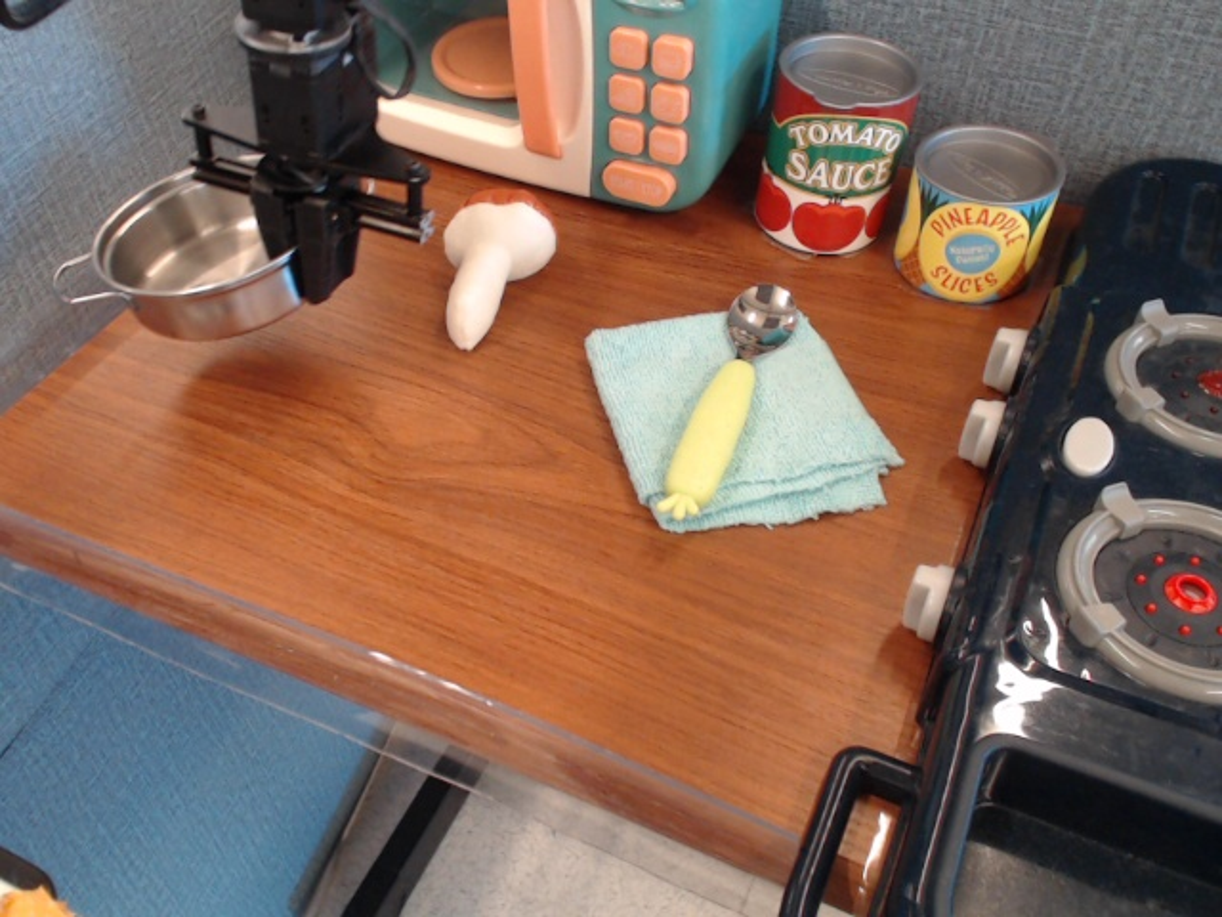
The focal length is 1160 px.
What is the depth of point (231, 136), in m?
0.448
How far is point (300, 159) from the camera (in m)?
0.439
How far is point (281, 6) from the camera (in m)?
0.400
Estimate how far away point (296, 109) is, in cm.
42.5
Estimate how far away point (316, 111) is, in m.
0.423
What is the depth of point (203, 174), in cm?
47.0
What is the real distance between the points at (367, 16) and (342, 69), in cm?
2.4
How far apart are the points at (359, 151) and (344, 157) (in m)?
0.007
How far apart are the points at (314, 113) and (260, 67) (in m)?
0.024
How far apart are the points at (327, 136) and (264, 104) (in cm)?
2.5
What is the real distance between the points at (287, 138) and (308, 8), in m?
0.053
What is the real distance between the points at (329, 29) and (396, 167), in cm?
5.4
